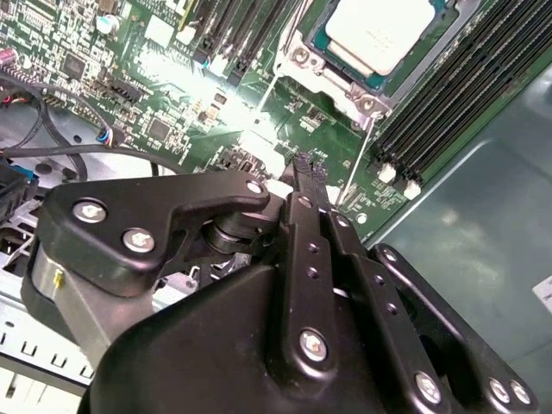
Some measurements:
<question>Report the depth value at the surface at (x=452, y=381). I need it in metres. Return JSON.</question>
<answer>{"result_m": 0.088}</answer>
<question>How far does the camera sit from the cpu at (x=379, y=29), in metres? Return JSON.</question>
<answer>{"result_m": 0.172}</answer>
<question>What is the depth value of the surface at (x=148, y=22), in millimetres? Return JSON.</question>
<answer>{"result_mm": 184}</answer>
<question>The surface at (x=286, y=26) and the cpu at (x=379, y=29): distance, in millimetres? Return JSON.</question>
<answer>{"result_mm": 47}</answer>
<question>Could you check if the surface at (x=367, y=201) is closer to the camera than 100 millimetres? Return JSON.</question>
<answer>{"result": false}</answer>
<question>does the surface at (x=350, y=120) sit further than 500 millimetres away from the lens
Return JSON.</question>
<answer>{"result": false}</answer>
